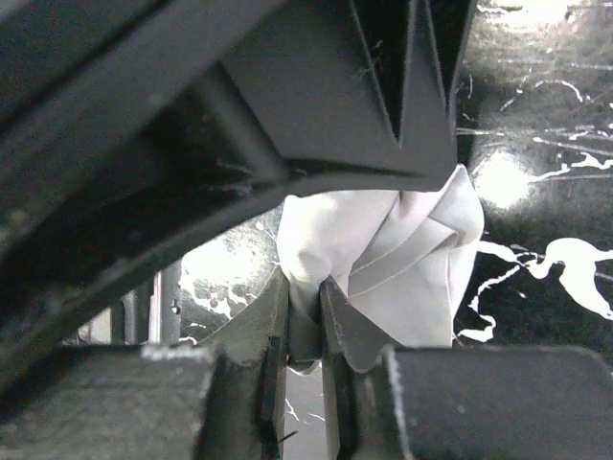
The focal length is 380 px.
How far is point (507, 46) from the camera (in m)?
0.12
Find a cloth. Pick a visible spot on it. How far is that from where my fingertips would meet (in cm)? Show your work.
Where the fingertips would meet: at (305, 283), depth ≈ 14.9 cm
Cloth: at (398, 249), depth ≈ 14.0 cm
Forward = object depth - fingertip depth = 14.0 - 14.9 = -0.9 cm
Right of the fingertips ≈ 3.5 cm
Down from the fingertips ≈ -1.4 cm
Straight-line distance = √(forward² + right² + down²) = √((-0.9)² + 3.5² + (-1.4)²) = 3.9 cm
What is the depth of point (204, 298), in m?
0.21
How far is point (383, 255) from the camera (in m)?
0.14
